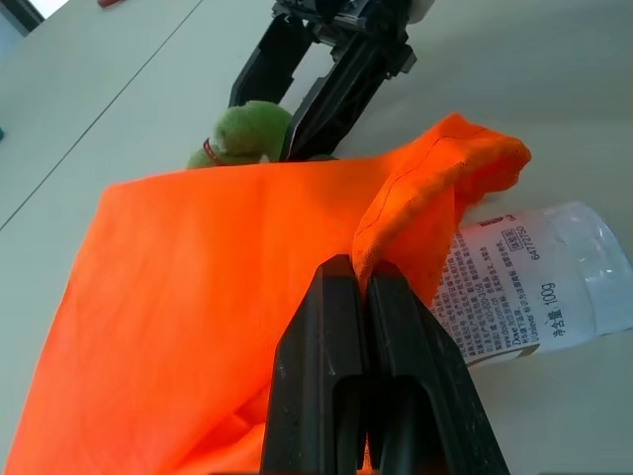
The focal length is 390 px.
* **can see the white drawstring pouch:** N.
* **measured depth of the white tube (cm):** 11
* **the point at (x=324, y=143) depth estimate (cm):** 18
* **deeper of the orange pouch at (x=228, y=298) and the point at (x=362, y=26):** point at (x=362, y=26)
